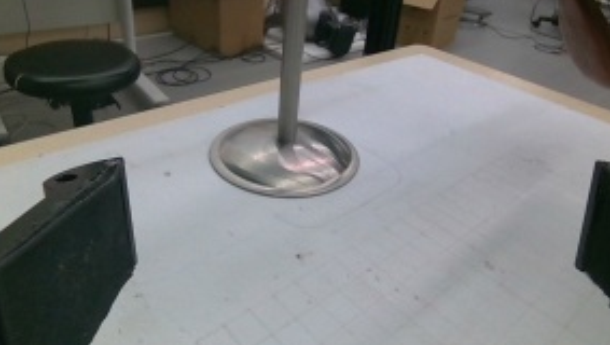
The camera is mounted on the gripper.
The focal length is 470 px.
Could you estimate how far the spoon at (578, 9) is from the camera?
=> Approximately 13.6 inches.
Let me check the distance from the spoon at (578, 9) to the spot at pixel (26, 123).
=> It comes to 74.1 inches.
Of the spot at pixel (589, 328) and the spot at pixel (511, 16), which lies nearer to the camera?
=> The spot at pixel (589, 328) is closer.
